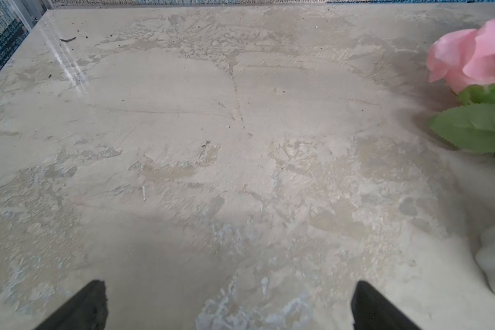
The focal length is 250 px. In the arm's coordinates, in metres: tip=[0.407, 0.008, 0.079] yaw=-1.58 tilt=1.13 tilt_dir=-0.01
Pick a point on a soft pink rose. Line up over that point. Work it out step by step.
Soft pink rose: pixel (469, 56)
Spot straight below the gripper: (231, 317)
Gap right in the picture: about 0.171 m
Gap up in the picture: about 0.142 m
Picture right, in the arm's axes = (cos(yaw), sin(yaw)) = (cos(-1.58), sin(-1.58)) = (-0.009, -1.000)
Picture up, in the arm's axes = (-sin(yaw), cos(yaw)) = (1.000, -0.009)
Move = gap right * picture right + gap up * picture up = 0.171 * (-0.009, -1.000) + 0.142 * (1.000, -0.009) = (0.140, -0.172) m
New position = tip + move = (0.407, 0.008) + (0.140, -0.172) = (0.547, -0.164) m
Length of the move = sqrt(0.140^2 + (-0.172)^2) = 0.222 m
Lined up before the move (within 0.02 m)? 0.222 >= 0.02, so no
